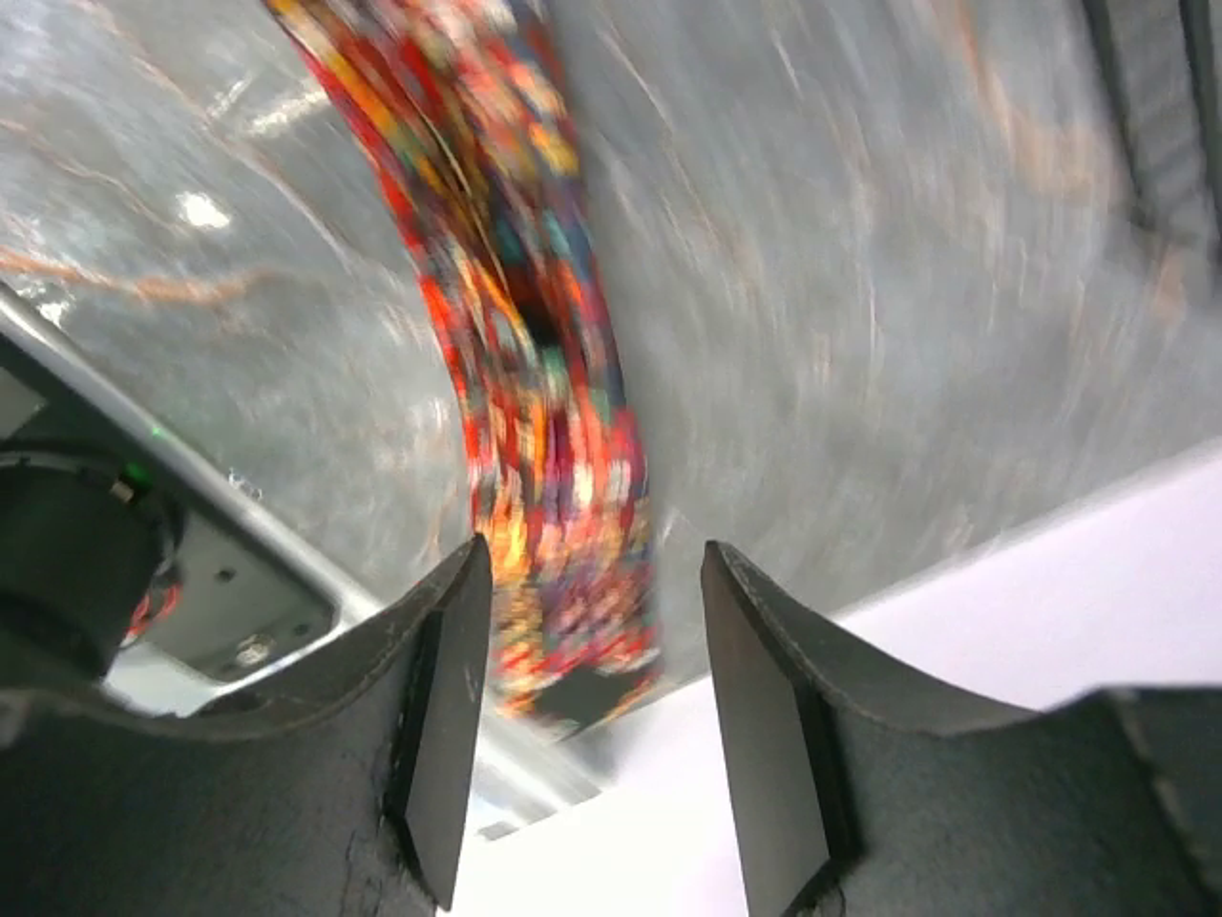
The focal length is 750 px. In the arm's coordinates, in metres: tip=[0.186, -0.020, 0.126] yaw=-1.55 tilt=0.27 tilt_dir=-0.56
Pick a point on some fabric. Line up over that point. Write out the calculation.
Fabric: pixel (443, 86)
Spot straight below the gripper: (549, 336)
Gap right in the picture ≈ -0.024 m
Gap up in the picture ≈ 0.069 m
Picture right, in the arm's axes = (cos(yaw), sin(yaw)) = (cos(-1.55), sin(-1.55)) = (0.021, -1.000)
Picture up, in the arm's axes = (-sin(yaw), cos(yaw)) = (1.000, 0.021)
Move = gap right × picture right + gap up × picture up = -0.024 × (0.021, -1.000) + 0.069 × (1.000, 0.021) = (0.068, 0.025) m
New position = tip + move = (0.186, -0.020) + (0.068, 0.025) = (0.254, 0.005) m
Length of the move = √(0.068² + 0.025²) = 0.072 m
Lined up already (within 0.02 m)? 0.072 ≥ 0.02, so no
